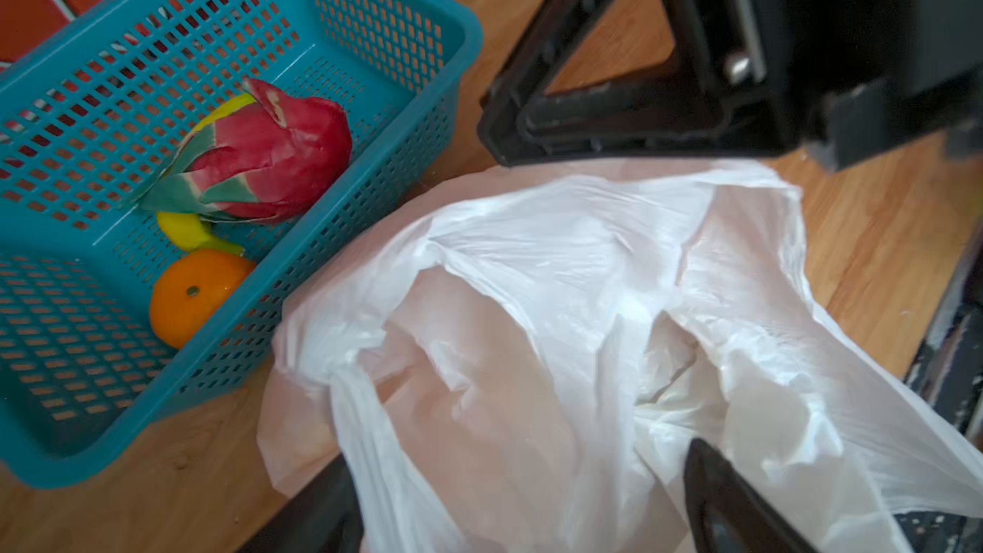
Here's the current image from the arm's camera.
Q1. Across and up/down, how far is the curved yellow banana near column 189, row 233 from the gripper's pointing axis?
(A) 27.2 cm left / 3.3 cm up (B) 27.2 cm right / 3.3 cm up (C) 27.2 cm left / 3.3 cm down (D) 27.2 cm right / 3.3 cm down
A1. (C) 27.2 cm left / 3.3 cm down

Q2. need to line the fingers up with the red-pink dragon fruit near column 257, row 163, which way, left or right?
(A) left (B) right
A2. (A) left

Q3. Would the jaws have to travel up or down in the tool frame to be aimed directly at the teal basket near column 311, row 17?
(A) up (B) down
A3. (A) up

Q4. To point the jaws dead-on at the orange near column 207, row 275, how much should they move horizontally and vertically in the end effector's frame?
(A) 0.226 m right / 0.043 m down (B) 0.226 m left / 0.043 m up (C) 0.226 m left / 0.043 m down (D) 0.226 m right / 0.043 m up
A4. (C) 0.226 m left / 0.043 m down

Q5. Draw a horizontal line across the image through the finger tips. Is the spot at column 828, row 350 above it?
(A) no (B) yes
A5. (B) yes

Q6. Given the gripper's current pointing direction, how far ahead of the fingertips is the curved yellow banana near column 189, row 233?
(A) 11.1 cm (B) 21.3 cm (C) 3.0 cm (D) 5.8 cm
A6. (B) 21.3 cm

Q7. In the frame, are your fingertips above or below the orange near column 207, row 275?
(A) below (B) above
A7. (A) below

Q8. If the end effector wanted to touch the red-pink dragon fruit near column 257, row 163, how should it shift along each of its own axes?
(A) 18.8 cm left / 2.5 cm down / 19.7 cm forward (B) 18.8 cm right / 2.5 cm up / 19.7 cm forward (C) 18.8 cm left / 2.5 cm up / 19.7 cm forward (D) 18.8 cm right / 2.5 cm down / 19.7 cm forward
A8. (C) 18.8 cm left / 2.5 cm up / 19.7 cm forward

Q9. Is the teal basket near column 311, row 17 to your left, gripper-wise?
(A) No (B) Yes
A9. (B) Yes

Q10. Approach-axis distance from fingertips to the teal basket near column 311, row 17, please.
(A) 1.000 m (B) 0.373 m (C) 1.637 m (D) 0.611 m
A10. (B) 0.373 m

